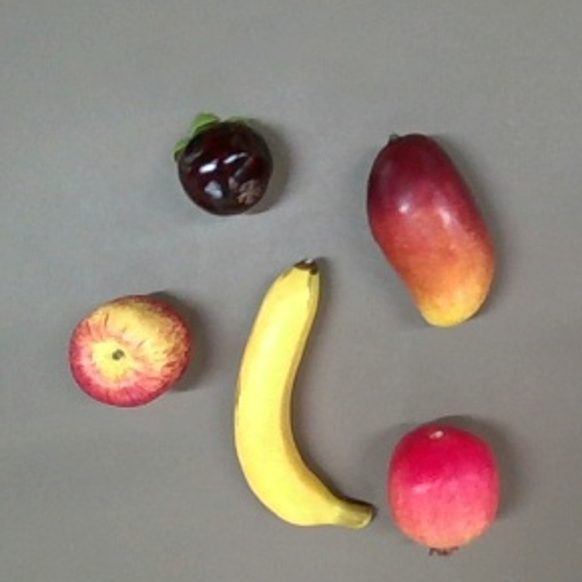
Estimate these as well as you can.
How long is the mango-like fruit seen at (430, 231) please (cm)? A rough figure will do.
11cm.

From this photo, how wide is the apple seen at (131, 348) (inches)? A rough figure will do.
3in.

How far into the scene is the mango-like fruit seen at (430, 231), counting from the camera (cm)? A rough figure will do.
47cm.

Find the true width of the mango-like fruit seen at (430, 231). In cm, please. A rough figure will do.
6cm.

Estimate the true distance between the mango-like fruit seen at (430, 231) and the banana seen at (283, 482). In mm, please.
201mm.

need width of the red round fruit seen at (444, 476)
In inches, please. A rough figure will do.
3in.

